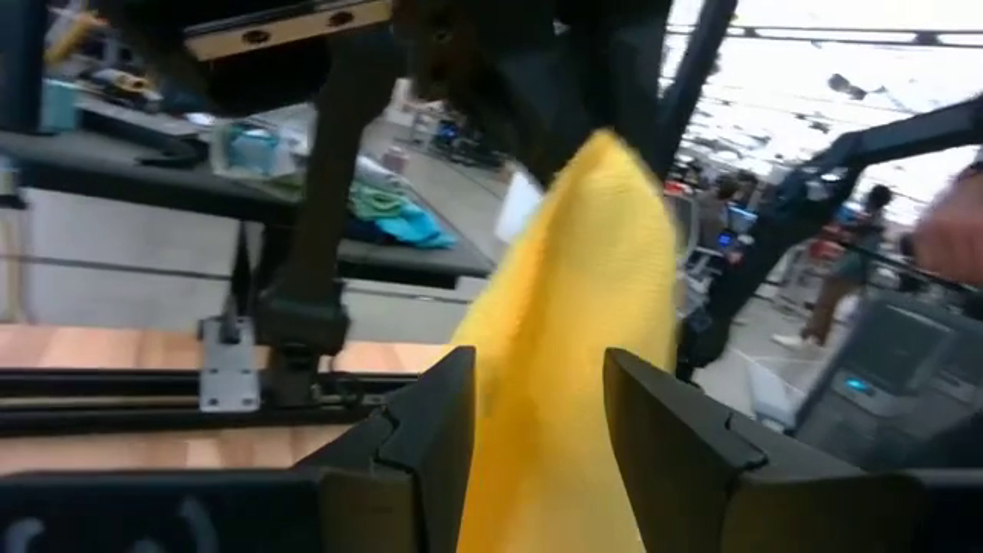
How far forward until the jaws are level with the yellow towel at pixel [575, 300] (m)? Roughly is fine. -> 0.01
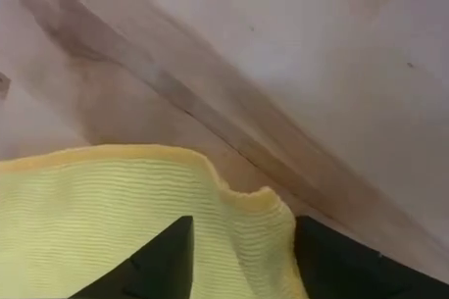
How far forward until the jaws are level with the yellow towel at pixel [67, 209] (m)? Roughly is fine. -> 0.02
